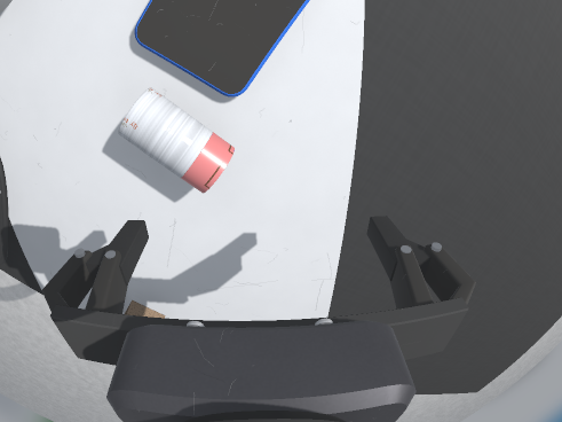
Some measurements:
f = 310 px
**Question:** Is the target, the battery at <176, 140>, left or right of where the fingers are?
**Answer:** left

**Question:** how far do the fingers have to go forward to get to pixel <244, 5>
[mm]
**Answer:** 59 mm

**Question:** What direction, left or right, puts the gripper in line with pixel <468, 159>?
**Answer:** right

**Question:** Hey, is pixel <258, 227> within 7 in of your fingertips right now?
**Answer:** yes

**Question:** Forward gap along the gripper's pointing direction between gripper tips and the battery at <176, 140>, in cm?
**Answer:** 3.5 cm

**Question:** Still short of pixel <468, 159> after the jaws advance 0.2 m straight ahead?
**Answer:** no

